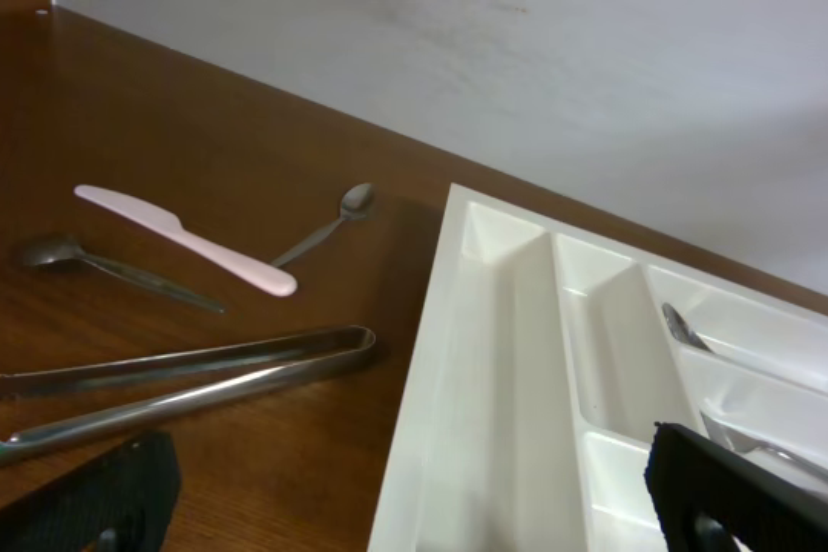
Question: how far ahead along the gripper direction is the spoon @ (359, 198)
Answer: about 14.8 in

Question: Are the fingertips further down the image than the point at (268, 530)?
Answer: nope

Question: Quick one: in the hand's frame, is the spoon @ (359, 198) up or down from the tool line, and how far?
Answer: down 2.6 in

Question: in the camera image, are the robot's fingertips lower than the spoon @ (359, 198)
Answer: yep

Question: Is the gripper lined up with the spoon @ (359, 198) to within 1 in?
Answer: nope

